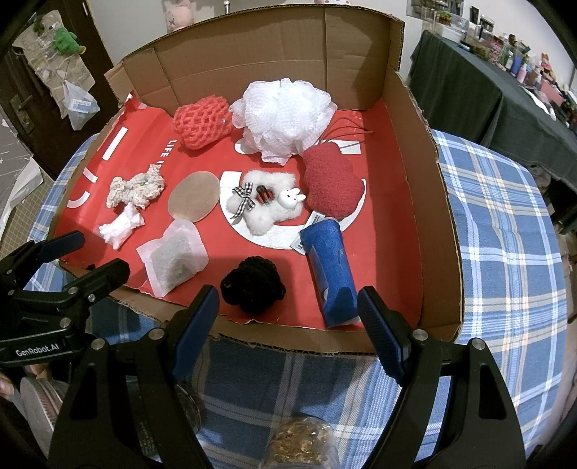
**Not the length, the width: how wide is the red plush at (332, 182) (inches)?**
That'd be about 1.8in.

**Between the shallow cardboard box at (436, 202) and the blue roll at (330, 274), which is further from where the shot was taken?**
The farther one is the blue roll.

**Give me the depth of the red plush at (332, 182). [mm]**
163mm, roughly.

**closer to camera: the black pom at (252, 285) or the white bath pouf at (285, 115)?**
The black pom is closer.

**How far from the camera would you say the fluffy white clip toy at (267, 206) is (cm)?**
Looks like 17.4cm.

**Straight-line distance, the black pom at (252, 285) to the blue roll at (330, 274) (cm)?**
5.0cm

